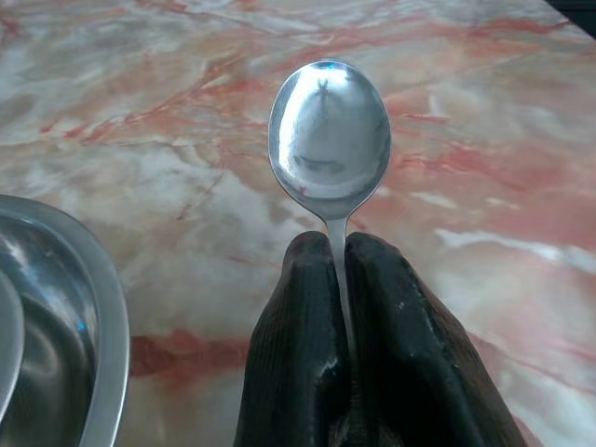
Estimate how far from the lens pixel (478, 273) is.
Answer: Estimated at 172 millimeters.
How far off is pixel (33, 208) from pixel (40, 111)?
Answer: Best guess: 204 millimeters.
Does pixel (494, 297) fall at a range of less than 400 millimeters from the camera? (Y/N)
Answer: Y
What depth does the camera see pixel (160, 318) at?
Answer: I'd estimate 160 millimeters.
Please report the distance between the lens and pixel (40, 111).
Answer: The camera is 293 millimeters from pixel (40, 111).
